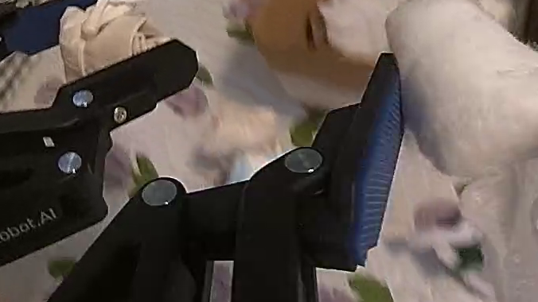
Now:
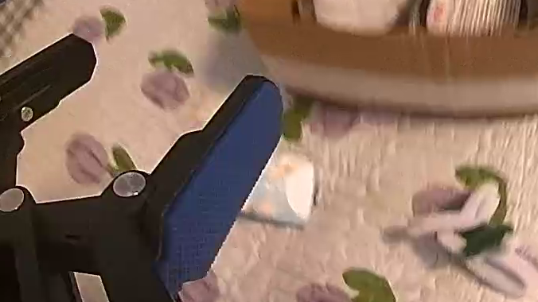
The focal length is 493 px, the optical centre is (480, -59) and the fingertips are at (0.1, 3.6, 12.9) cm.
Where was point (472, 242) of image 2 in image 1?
[466, 256]
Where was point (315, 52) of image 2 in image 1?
[327, 71]
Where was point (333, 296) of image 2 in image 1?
[338, 298]
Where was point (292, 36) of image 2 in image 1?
[305, 55]
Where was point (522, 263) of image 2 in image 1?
[512, 277]
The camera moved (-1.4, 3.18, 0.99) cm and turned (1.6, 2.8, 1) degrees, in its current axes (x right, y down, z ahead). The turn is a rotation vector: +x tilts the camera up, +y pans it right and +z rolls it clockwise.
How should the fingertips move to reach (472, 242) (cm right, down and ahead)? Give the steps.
Same point in image 1: (466, 256)
Lens distortion: too large to triangulate
Depth by eye ≈ 27.2 cm
Right of the camera ≈ -0.5 cm
Down from the camera ≈ 19.2 cm
Offset = (right, down, depth) − fingertips = (-0.5, 19.2, 27.2) − (0.1, 3.6, 12.9) = (-0.6, 15.6, 14.3) cm
Between the fingers? no
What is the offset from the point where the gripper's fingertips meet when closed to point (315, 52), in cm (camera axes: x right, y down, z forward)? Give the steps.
Same point in image 1: (327, 71)
Lens distortion: too large to triangulate
Depth by eye ≈ 30.1 cm
Right of the camera ≈ -10.7 cm
Down from the camera ≈ 7.2 cm
Offset = (right, down, depth) − fingertips = (-10.7, 7.2, 30.1) − (0.1, 3.6, 12.9) = (-10.8, 3.6, 17.2) cm
Between the fingers? no
